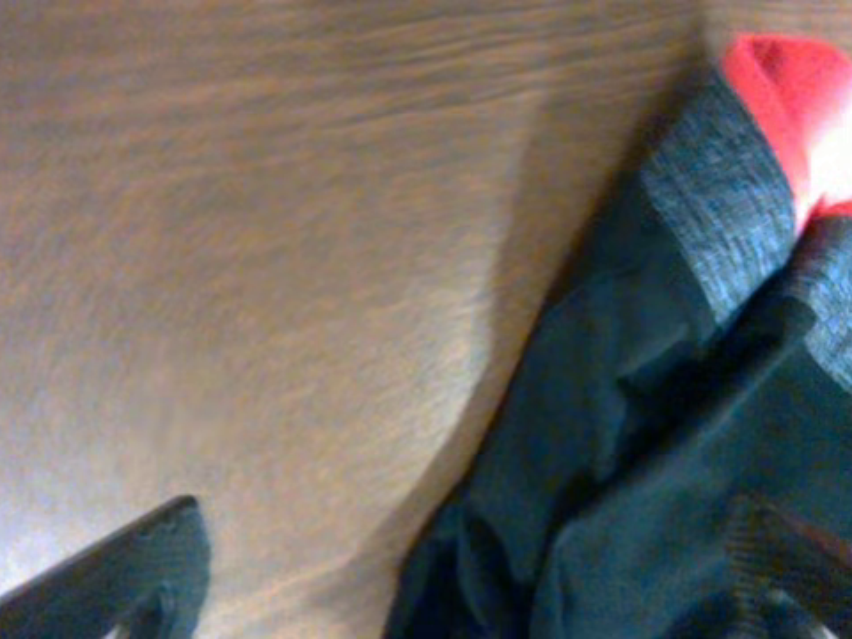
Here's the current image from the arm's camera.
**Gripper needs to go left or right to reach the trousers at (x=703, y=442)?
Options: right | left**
right

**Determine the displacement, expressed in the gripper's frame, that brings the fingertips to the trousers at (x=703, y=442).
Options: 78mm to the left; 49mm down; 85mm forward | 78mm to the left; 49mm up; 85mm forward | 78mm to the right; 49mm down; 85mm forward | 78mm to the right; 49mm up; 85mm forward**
78mm to the right; 49mm down; 85mm forward

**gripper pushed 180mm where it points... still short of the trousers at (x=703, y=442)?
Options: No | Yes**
No

